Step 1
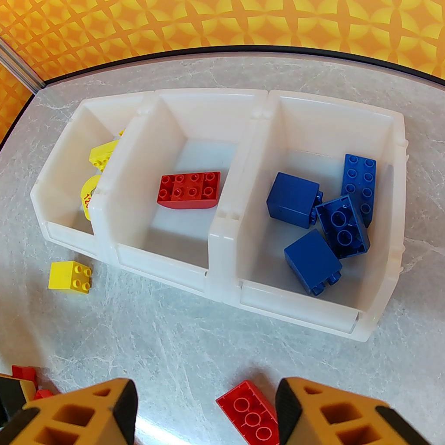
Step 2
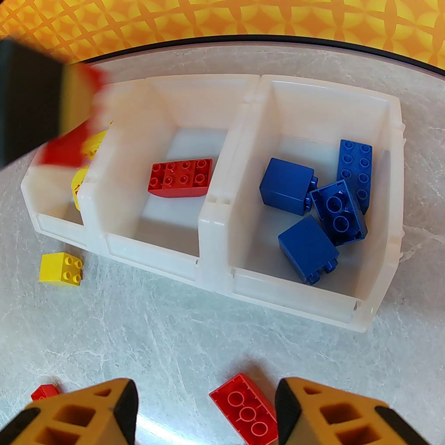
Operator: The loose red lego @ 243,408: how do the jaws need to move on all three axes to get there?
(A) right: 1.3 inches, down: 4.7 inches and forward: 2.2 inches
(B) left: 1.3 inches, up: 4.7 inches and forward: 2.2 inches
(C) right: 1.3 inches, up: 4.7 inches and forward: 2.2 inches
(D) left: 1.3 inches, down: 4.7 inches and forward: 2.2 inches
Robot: (A)
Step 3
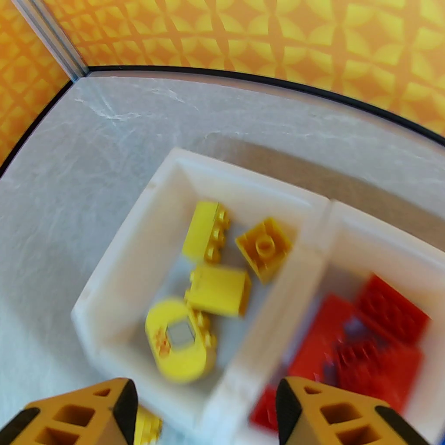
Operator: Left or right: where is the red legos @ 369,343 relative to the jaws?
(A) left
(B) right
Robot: (B)
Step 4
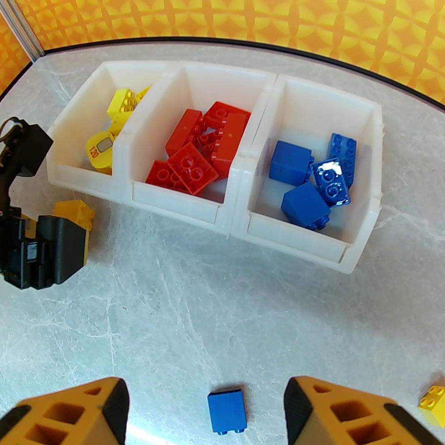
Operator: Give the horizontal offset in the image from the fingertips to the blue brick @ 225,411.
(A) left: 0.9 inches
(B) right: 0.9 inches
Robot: (B)
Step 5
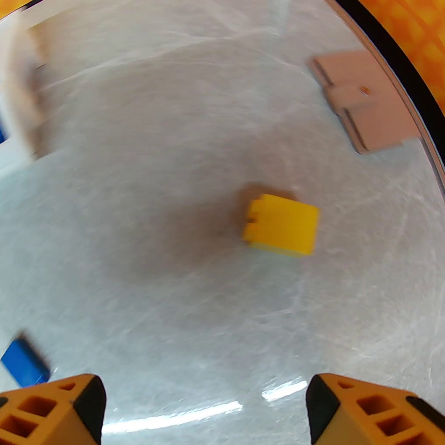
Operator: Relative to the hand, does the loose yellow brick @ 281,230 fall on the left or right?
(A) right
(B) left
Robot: (A)
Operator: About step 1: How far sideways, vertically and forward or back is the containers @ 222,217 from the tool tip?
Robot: Right: 0.5 inches, up: 0.2 inches and forward: 5.0 inches
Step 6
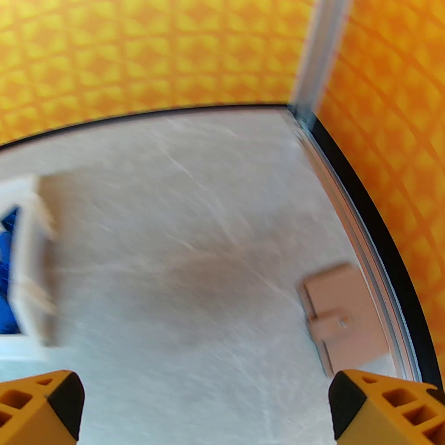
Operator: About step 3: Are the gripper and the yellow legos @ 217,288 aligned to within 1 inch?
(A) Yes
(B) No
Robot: (B)
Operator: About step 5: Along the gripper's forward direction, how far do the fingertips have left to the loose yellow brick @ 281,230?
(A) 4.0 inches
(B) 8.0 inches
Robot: (A)
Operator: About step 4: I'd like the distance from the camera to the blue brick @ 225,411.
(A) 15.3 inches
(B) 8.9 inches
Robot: (B)
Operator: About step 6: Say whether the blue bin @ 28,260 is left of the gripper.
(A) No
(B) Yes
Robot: (B)
